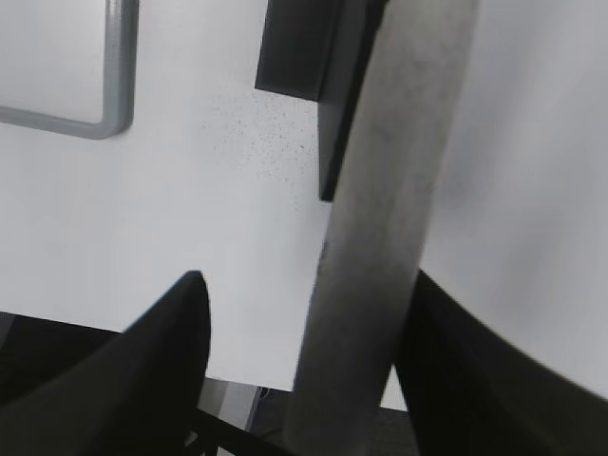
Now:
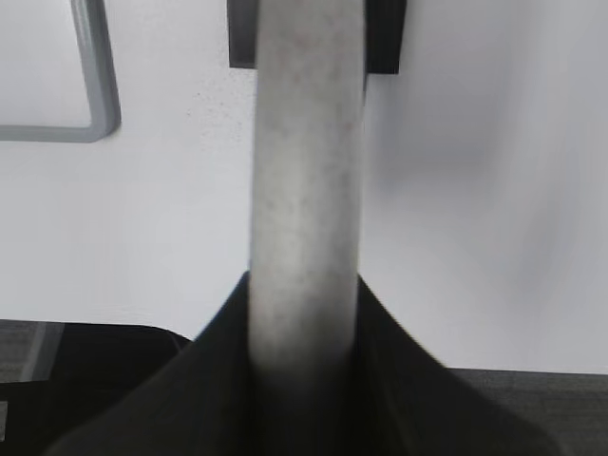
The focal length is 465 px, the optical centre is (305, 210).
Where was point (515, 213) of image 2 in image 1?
[508, 271]
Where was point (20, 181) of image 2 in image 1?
[13, 167]
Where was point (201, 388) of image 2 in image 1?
on the gripper
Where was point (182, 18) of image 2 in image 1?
[215, 31]
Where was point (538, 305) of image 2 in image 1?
hidden
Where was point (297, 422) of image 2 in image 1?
moved
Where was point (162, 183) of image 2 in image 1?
[163, 191]
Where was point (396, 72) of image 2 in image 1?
hidden
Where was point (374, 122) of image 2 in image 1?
hidden
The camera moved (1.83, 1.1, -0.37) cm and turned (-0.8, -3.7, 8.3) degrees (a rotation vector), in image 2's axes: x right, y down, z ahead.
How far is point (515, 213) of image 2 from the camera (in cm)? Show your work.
Same point in image 1: (508, 271)
Lens distortion: small
Corrected for the turn = (508, 271) rotated by (0.8, 3.7, -8.3) degrees = (551, 233)
Shift in x = 551 - 515 = 36 px
Pixels from centre = 551 - 305 = 246 px
Depth = (focal length * move right - pixels from centre * move ahead) / shift = (465 * 1.83 - 246 * (-0.37)) / 36 = (850.95 - (-91.02)) / 36 = 941.97 / 36 = 26.2 cm
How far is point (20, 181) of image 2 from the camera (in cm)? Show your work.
Same point in image 1: (13, 167)
Lens distortion: small
Corrected for the turn = (13, 167) rotated by (0.8, 3.7, -8.3) degrees = (50, 201)
Shift in x = 50 - 20 = 30 px
Pixels from centre = 50 - 305 = -255 px
Depth = (focal length * move right - pixels from centre * move ahead) / shift = (465 * 1.83 - (-255) * (-0.37)) / 30 = (850.95 - 94.35) / 30 = 756.6 / 30 = 25.2 cm
